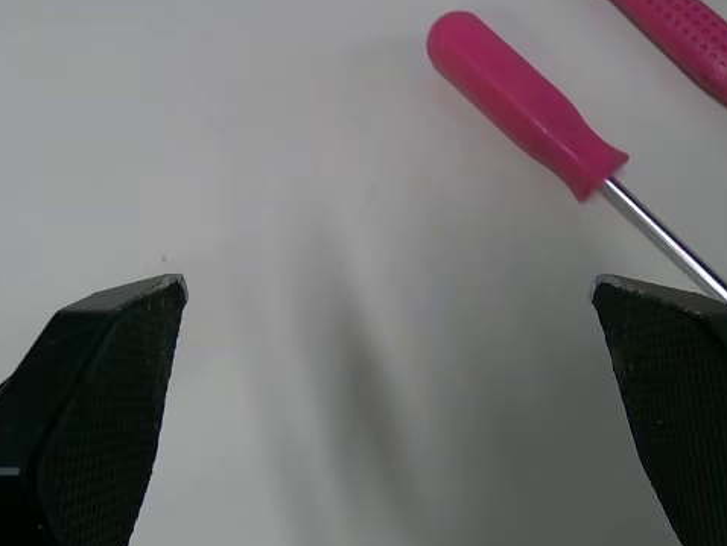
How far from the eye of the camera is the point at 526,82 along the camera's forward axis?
0.206m

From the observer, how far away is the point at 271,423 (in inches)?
7.13

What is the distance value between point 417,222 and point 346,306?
0.125ft

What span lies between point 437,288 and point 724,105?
5.03 inches

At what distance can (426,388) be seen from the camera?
18.5 cm

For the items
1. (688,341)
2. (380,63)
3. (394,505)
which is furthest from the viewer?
(380,63)

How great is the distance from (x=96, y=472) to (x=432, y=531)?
0.126 meters

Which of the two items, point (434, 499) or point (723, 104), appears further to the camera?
point (723, 104)

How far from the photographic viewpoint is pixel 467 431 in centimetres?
18.0

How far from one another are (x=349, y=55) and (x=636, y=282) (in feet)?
0.545

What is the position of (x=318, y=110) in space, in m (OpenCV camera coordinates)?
(-0.017, -0.061, 0.221)

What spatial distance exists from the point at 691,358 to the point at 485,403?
0.365ft

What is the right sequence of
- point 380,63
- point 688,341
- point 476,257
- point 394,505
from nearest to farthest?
point 688,341 → point 394,505 → point 476,257 → point 380,63

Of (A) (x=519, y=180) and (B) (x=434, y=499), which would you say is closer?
(B) (x=434, y=499)

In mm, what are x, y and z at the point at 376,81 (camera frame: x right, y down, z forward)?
(5, -73, 225)

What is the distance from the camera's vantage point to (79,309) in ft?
0.240

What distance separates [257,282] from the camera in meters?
0.198

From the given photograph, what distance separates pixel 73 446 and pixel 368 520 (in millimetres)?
127

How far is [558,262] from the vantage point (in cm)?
20.0

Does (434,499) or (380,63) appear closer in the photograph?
(434,499)

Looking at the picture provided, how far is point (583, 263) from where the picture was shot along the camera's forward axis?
199 millimetres

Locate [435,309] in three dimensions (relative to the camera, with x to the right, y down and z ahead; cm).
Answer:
(2.3, 1.1, 19.4)

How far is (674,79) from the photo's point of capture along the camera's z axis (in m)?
0.224
